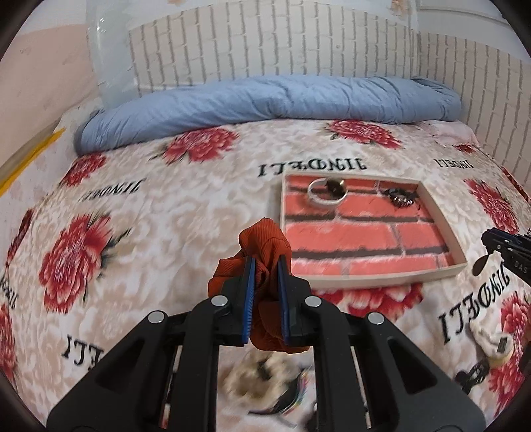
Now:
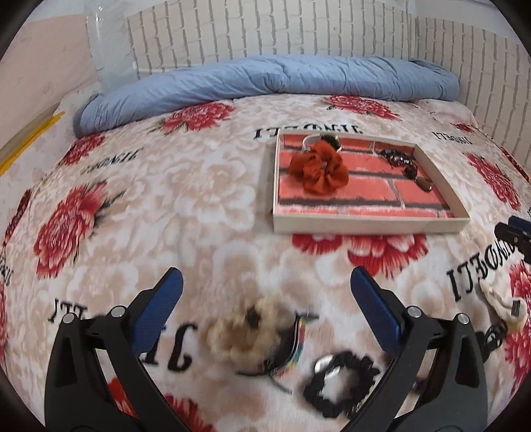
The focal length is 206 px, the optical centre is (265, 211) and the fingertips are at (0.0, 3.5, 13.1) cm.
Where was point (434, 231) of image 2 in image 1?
[431, 278]
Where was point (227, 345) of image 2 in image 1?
[241, 391]
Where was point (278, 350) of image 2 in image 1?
[284, 395]
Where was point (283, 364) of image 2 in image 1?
[288, 406]
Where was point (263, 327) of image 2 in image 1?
[272, 381]
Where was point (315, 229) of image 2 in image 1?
[319, 286]
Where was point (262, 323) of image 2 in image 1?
[271, 379]
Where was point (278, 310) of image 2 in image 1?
[285, 367]
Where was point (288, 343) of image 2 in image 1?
[293, 390]
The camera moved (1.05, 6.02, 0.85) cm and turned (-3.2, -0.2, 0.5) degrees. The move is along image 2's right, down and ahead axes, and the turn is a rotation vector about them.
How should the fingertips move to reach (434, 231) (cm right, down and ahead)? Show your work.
Same point in image 1: (431, 278)
Lens distortion: too large to triangulate
Estimated depth ≈ 22.8 cm
Right of the camera ≈ 25.1 cm
Down from the camera ≈ 2.9 cm
From the fingertips = (right, down, depth) - fingertips = (25.1, 2.9, 22.8) - (0.0, 3.5, 13.1) = (25.1, -0.6, 9.7) cm
Between the fingers? no
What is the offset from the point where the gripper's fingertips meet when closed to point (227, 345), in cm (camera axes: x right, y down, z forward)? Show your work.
Same point in image 1: (241, 391)
Lens distortion: too large to triangulate
Estimated depth ≈ 14.9 cm
Right of the camera ≈ -3.3 cm
Down from the camera ≈ 11.6 cm
From the fingertips = (right, down, depth) - fingertips = (-3.3, 11.6, 14.9) - (0.0, 3.5, 13.1) = (-3.3, 8.1, 1.8) cm
Between the fingers? no
